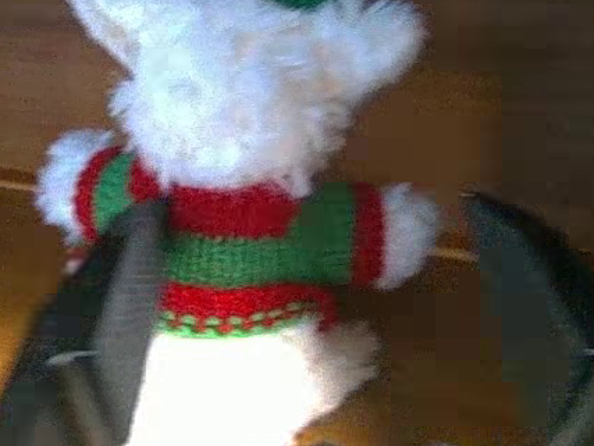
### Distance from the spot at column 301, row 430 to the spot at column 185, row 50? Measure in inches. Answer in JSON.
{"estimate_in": 4.0}

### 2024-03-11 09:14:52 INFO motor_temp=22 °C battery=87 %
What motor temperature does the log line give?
The log line gives a motor temperature of 22 °C.

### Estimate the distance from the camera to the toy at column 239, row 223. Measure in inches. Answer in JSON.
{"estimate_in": 5.4}

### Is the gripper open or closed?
The gripper is open, with its two fingers apart.

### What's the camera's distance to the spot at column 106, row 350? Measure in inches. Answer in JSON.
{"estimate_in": 3.0}

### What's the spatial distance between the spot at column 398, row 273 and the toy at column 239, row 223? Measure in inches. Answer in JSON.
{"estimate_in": 2.4}

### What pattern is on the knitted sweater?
Red and green stripes

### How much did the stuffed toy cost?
Can't tell from the photo

